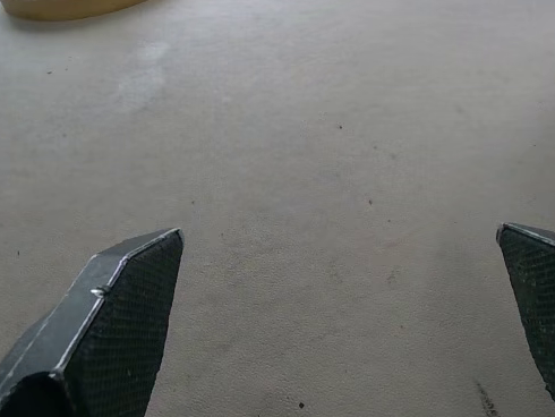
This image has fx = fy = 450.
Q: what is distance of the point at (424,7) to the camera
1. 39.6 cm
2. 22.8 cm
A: 2. 22.8 cm
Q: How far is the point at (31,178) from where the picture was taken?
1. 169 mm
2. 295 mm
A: 1. 169 mm
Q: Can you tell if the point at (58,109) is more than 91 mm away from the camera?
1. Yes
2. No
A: 1. Yes
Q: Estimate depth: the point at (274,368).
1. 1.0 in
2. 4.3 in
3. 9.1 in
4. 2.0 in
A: 2. 4.3 in
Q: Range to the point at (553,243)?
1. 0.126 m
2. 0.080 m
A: 2. 0.080 m
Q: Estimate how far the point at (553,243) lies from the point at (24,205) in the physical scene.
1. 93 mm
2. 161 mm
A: 2. 161 mm
